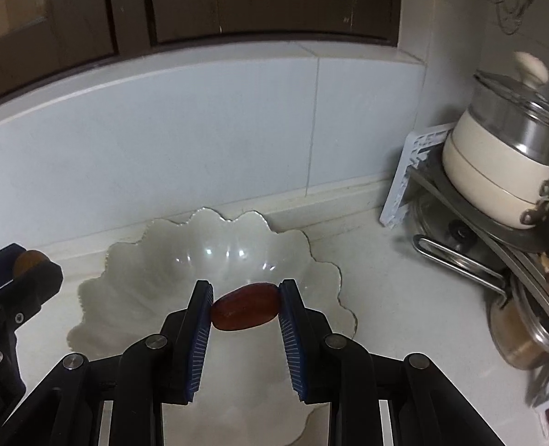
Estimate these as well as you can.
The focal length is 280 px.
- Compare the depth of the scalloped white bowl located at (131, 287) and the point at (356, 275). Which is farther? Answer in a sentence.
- The point at (356, 275) sits farther back.
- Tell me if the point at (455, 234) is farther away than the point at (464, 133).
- Yes.
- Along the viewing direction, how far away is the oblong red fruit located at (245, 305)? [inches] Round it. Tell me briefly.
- Around 4 inches.
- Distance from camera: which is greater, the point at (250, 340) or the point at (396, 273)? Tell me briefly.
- Farther: the point at (396, 273)
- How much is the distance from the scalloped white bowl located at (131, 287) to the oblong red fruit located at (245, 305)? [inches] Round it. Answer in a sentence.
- They're about 10 inches apart.
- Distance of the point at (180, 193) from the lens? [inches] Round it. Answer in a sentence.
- It's 13 inches away.
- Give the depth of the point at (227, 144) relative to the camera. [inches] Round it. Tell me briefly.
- Roughly 12 inches.
